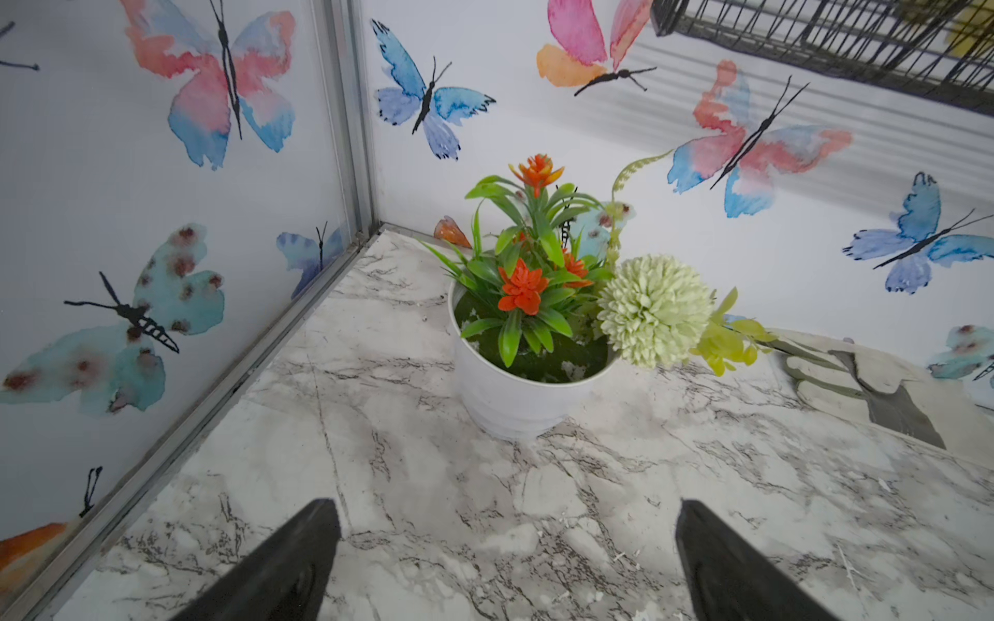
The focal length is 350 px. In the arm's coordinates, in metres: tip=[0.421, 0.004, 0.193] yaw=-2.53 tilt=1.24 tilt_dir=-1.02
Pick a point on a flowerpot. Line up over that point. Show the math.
Flowerpot: at (515, 408)
Spot straight below the gripper: (452, 608)
Gap right in the image ≈ 0.027 m
Gap up in the image ≈ 0.090 m
Image right, in the arm's axes = (cos(yaw), sin(yaw)) = (cos(-2.53), sin(-2.53)) = (-0.819, -0.574)
Image up, in the arm's axes = (-sin(yaw), cos(yaw)) = (0.574, -0.819)
Move = gap right × image right + gap up × image up = 0.027 × (-0.819, -0.574) + 0.090 × (0.574, -0.819) = (0.030, -0.089) m
New position = tip + move = (0.421, 0.004) + (0.030, -0.089) = (0.451, -0.085) m
Length of the move = √(0.030² + (-0.089)²) = 0.094 m
Lined up to begin with (within 0.02 m)? 0.094 ≥ 0.02, so no
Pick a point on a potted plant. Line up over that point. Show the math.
Potted plant: at (554, 302)
Spot straight below the gripper: (452, 608)
Gap right in the image ≈ 0.037 m
Gap up in the image ≈ 0.119 m
Image right, in the arm's axes = (cos(yaw), sin(yaw)) = (cos(-2.53), sin(-2.53)) = (-0.819, -0.574)
Image up, in the arm's axes = (-sin(yaw), cos(yaw)) = (0.574, -0.819)
Move = gap right × image right + gap up × image up = 0.037 × (-0.819, -0.574) + 0.119 × (0.574, -0.819) = (0.038, -0.119) m
New position = tip + move = (0.421, 0.004) + (0.038, -0.119) = (0.459, -0.115) m
Length of the move = √(0.038² + (-0.119)²) = 0.125 m
Lined up to begin with (within 0.02 m)? 0.125 ≥ 0.02, so no
